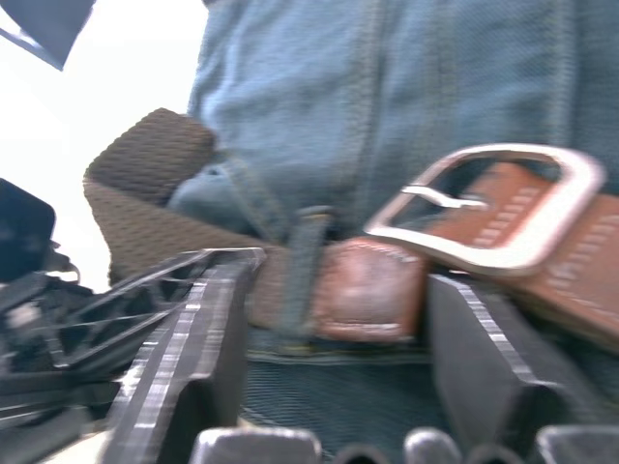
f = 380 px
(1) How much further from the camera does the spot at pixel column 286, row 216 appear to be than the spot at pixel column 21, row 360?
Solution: 1.6 inches.
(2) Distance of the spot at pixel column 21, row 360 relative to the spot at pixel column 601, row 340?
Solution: 6.1 inches.
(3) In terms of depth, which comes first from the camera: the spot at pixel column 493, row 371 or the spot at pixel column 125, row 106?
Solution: The spot at pixel column 493, row 371.
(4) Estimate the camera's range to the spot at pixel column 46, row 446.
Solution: 4.5 inches.
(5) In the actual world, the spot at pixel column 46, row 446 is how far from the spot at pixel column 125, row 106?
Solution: 13.4 inches.
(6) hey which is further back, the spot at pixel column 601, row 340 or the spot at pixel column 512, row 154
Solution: The spot at pixel column 512, row 154.
